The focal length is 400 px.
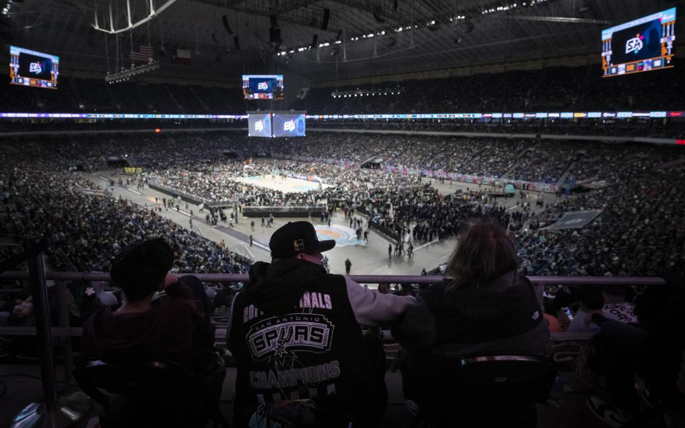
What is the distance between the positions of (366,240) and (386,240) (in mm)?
1169

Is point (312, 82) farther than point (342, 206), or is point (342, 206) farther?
point (312, 82)

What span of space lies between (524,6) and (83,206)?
27724mm

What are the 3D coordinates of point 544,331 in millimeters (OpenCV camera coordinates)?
(980, 572, 1922)

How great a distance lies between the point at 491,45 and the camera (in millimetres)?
41125

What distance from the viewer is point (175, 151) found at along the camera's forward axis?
2140 inches

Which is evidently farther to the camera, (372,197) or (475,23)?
(475,23)

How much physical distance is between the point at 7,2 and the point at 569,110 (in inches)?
1752

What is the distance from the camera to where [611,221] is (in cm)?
1647

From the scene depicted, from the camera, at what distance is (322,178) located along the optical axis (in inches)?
1622

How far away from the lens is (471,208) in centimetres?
2352

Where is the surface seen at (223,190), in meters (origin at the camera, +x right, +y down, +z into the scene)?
(-9.01, -1.80, 30.14)

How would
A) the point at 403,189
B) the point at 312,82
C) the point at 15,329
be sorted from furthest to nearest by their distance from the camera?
the point at 312,82 > the point at 403,189 > the point at 15,329

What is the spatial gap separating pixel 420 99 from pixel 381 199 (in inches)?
1216

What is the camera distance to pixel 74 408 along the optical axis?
278cm

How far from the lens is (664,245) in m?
11.3

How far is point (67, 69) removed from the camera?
5097 cm

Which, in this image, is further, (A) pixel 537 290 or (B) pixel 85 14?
(B) pixel 85 14

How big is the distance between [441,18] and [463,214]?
56.3 ft

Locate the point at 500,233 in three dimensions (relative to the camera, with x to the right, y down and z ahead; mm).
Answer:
(810, 100, 2029)

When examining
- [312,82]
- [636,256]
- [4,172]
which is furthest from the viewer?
[312,82]

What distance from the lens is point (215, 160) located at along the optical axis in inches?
2149

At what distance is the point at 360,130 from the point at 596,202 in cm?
4132
